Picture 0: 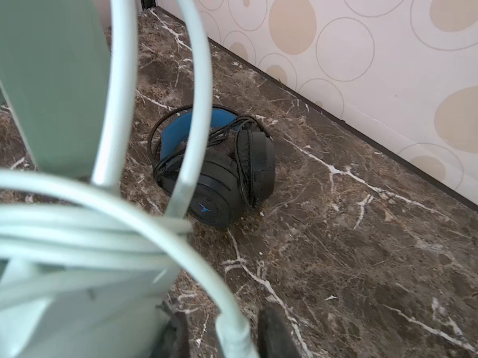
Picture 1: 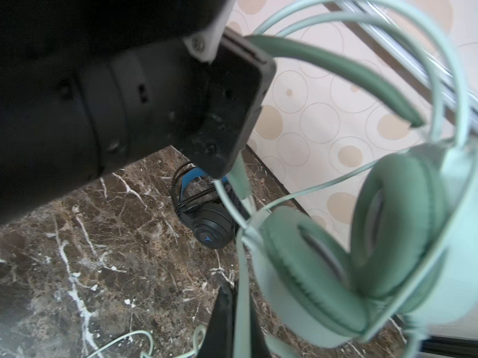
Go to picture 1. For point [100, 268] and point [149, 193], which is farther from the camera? point [149, 193]
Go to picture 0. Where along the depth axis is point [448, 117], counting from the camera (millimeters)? 433
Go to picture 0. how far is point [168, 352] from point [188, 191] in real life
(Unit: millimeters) 42
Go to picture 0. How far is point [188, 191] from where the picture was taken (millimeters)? 85
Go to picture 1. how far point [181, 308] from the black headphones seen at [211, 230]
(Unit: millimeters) 155
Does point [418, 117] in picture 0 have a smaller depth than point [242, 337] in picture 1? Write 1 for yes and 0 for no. 0
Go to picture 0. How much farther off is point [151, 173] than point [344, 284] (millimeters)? 60
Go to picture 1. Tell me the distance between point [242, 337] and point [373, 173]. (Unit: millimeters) 145
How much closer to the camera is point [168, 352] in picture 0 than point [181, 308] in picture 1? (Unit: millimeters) 329
